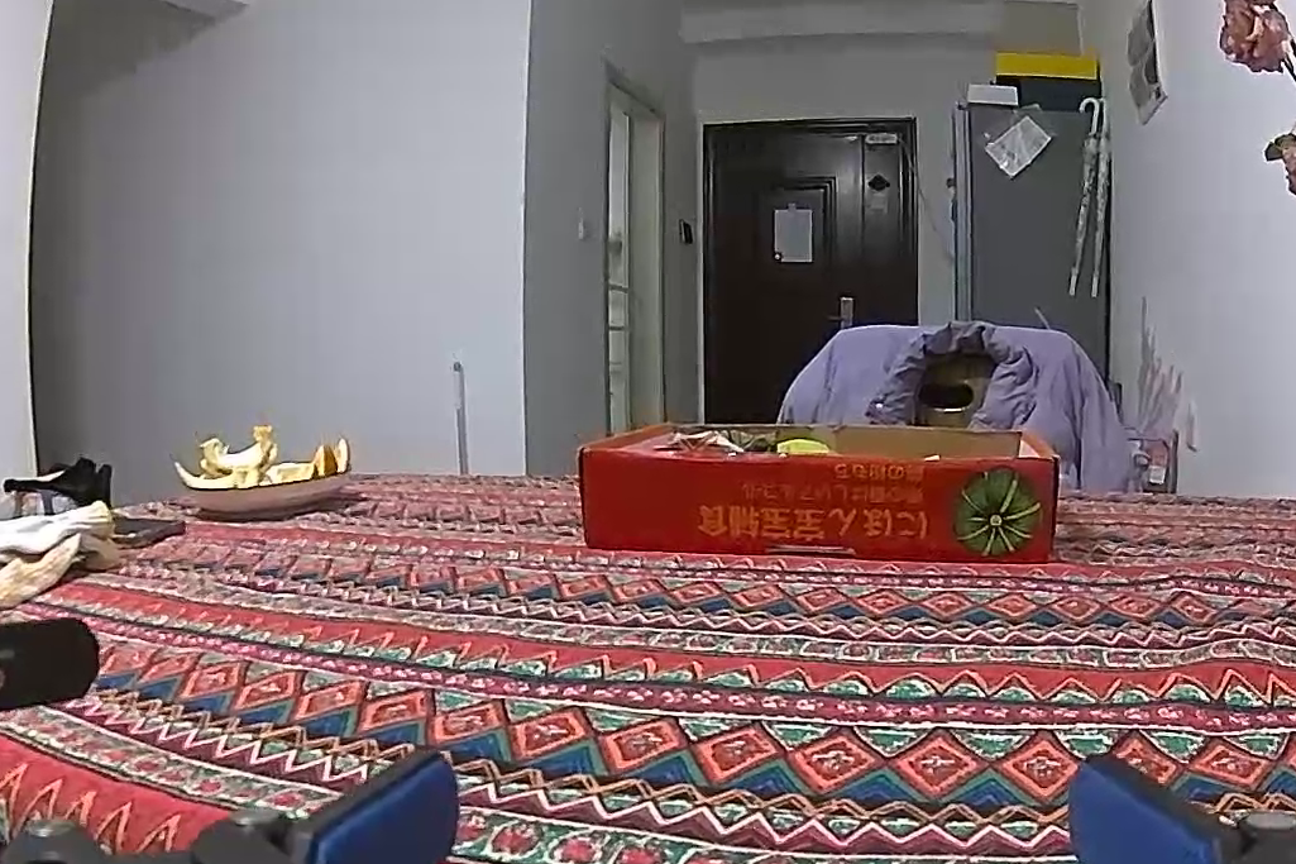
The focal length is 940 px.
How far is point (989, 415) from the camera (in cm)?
146.8
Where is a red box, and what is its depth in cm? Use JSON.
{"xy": [893, 490], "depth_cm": 60.7}
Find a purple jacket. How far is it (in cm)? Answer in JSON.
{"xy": [865, 376], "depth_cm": 154.8}
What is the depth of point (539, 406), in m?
3.225
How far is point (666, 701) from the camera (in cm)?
37.2
